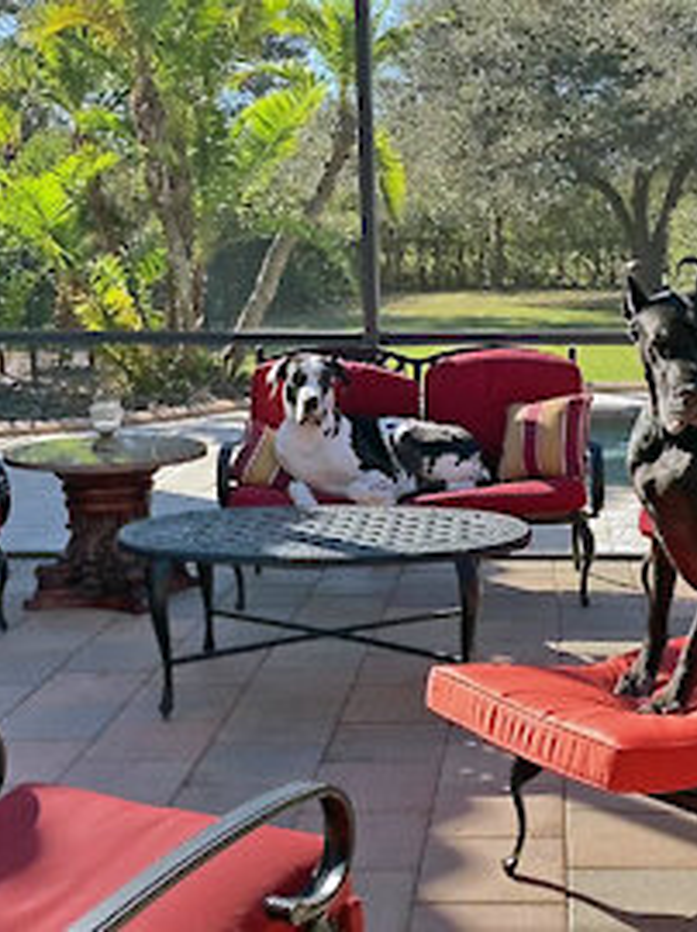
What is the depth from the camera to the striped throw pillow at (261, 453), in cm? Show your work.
Opposite edges: (264, 427), (264, 487)
Real size parallel to the image plane ≈ 24.4 cm
Size in pixels = 487 − 427 = 60 px
Focal length ≈ 1340 px
Distance from the camera = focal length × real size / size in pixels = 1340 × 24.4 / 60 = 544.9 cm
